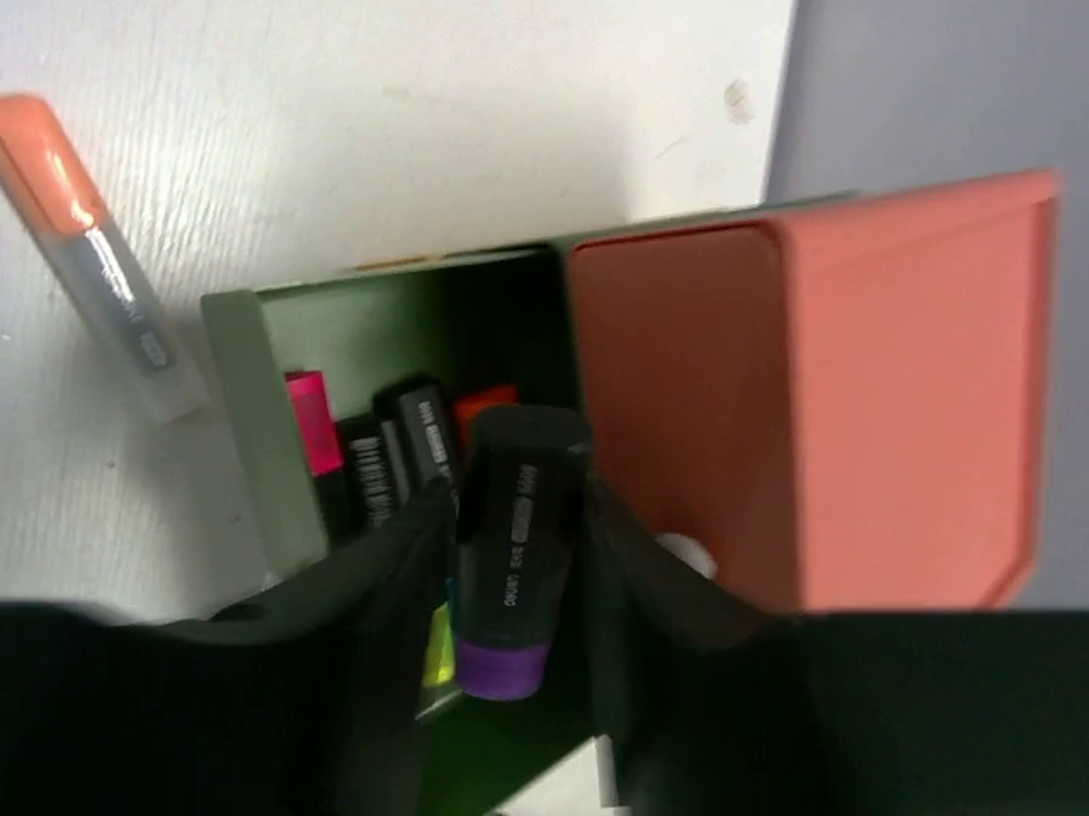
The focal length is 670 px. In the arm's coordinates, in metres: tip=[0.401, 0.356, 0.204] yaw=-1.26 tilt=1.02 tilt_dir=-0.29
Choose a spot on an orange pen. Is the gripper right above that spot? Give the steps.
Orange pen: pixel (46, 182)
Going straight down, the gripper lands at: (516, 492)
Gap right in the picture: about -0.063 m
Gap up in the picture: about 0.085 m
Picture right, in the arm's axes = (cos(yaw), sin(yaw)) = (cos(-1.26), sin(-1.26)) = (0.306, -0.952)
Picture up, in the arm's axes = (-sin(yaw), cos(yaw)) = (0.952, 0.306)
Move = gap right * picture right + gap up * picture up = -0.063 * (0.306, -0.952) + 0.085 * (0.952, 0.306) = (0.062, 0.086) m
Goal = tip + move = (0.401, 0.356) + (0.062, 0.086) = (0.463, 0.442) m
Length of the move = sqrt(0.062^2 + 0.086^2) = 0.106 m
Lined up (within 0.02 m)? 0.106 >= 0.02, so no
